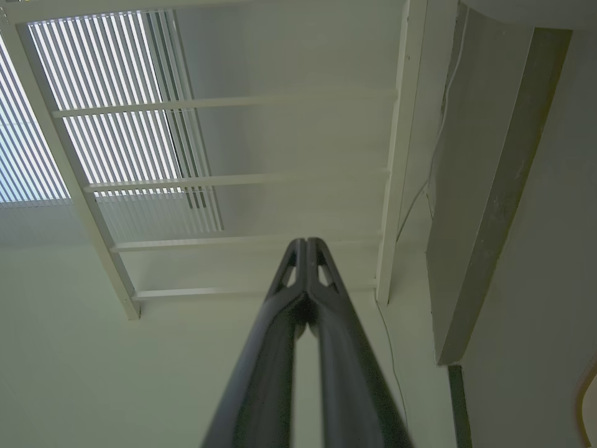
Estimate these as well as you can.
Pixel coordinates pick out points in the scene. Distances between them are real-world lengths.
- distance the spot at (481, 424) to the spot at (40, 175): 166.6 cm
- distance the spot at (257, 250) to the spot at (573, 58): 91.4 cm
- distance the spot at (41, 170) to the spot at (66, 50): 55.5 cm
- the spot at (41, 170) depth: 106.7 cm
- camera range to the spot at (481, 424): 86.2 cm
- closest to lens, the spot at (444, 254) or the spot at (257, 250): the spot at (444, 254)
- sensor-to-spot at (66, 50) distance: 71.5 cm
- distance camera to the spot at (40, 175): 107.8 cm
